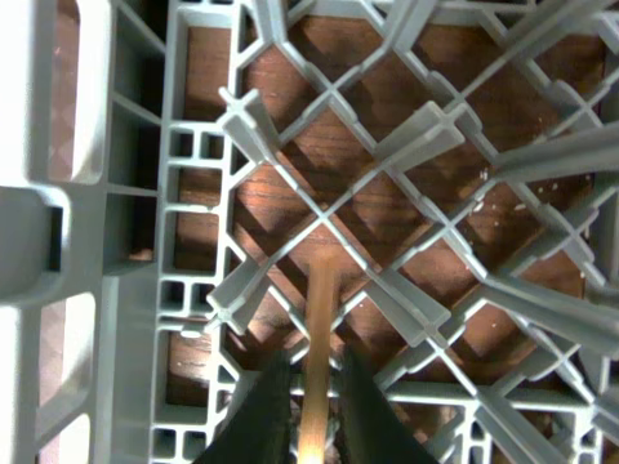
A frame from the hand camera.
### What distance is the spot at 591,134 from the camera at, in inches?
Close to 4.8 in.

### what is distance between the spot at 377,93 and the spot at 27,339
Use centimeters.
Roughly 16.7 cm in a straight line.

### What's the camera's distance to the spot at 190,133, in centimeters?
The depth is 19.1 cm.

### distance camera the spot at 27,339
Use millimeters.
It's about 104 mm away.

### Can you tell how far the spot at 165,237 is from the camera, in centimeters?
Somewhere near 18.4 cm.

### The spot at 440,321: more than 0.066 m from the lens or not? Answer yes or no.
yes

